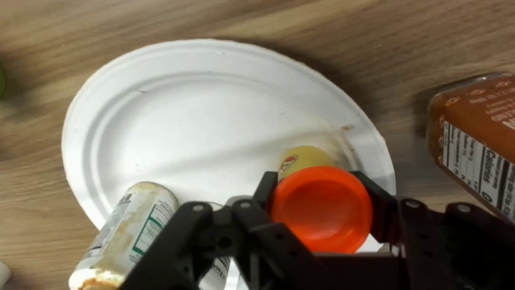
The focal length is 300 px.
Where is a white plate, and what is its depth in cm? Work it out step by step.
Pixel: (181, 117)
Edge pixels: (61, 143), (360, 109)
Span in the image = sqrt((360 - 61)**2 + (143 - 109)**2) = 301 px
Actual span ~ 18.1 cm
Distance from the camera = focal length * actual span / span in the image = 300 * 18.1 / 301 = 18.0 cm
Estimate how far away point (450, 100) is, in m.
0.143
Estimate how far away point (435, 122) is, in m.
0.151
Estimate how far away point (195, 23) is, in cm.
15.4
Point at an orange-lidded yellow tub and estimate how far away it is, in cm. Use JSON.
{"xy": [307, 157], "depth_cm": 16.9}
